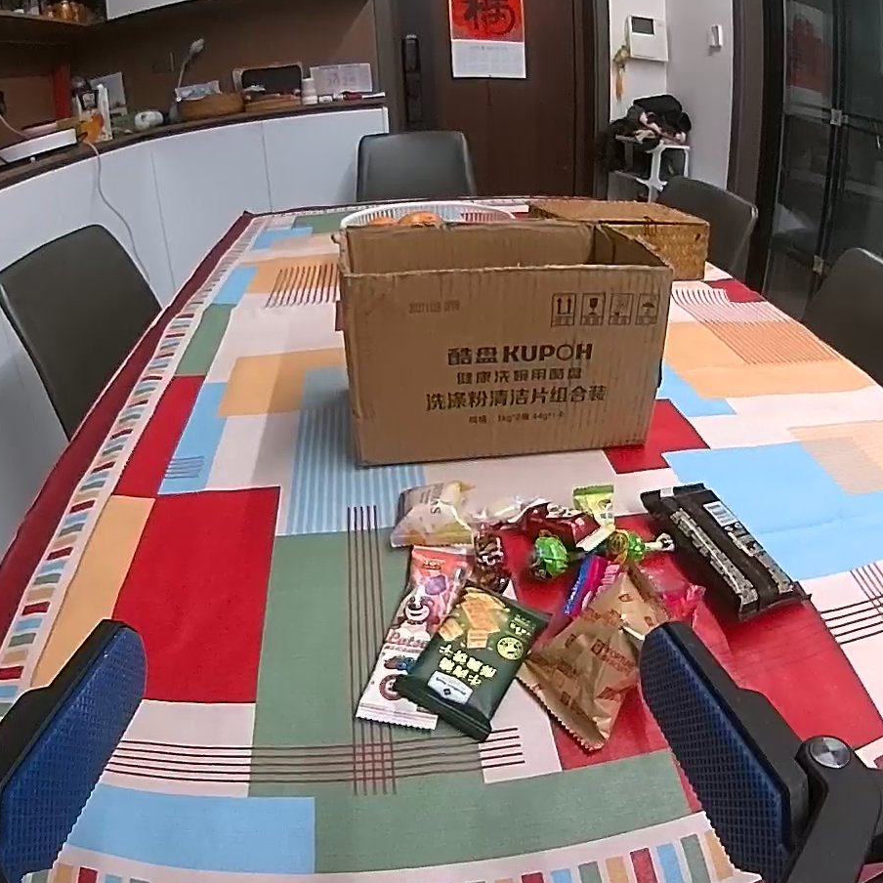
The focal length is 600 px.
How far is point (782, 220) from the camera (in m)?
1.723
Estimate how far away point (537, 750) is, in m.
0.259
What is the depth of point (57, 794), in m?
0.070
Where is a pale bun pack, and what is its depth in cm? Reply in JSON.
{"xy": [429, 513], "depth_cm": 37.2}
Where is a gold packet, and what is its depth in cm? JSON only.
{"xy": [585, 660], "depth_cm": 26.8}
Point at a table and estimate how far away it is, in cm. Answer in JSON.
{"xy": [194, 572], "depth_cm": 37.3}
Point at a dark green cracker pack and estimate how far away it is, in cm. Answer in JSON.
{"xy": [473, 660], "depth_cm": 28.9}
